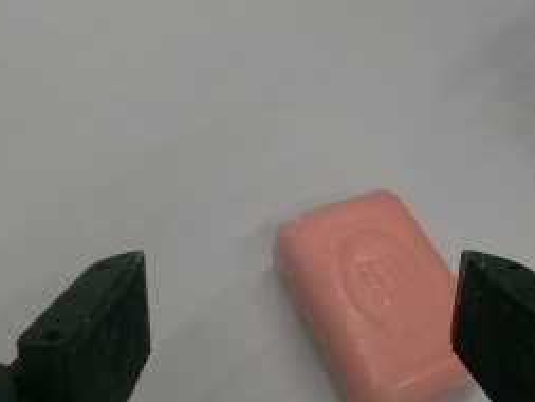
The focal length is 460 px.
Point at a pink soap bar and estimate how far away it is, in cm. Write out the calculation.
Location: (366, 278)
Edge pixels: (332, 206), (429, 399)
Apparent span = sqrt((429 - 332)**2 + (399 - 206)**2) = 216 px
Actual span ~ 7.4 cm
Depth = focal length * actual span / apparent span = 460 * 7.4 / 216 = 15.8 cm
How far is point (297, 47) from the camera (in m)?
0.264
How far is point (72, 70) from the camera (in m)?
0.243
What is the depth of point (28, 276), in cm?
18.1
